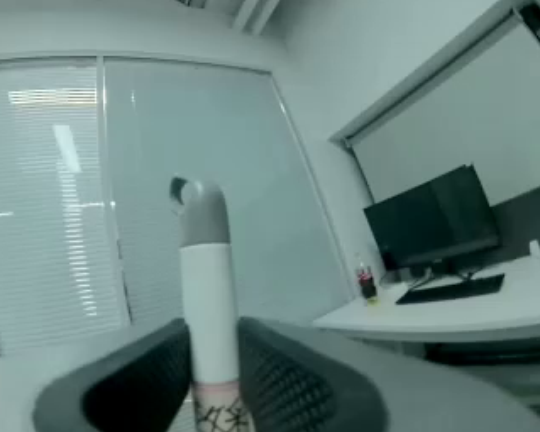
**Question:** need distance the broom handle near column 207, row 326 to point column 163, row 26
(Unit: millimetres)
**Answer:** 1798mm

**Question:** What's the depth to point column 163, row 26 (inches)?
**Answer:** 49.5in

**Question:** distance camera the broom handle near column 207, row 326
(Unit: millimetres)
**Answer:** 95mm

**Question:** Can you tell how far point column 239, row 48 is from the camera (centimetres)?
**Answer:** 152.6cm

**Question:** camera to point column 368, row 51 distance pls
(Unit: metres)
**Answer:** 1.278m

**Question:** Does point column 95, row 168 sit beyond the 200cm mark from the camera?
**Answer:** no

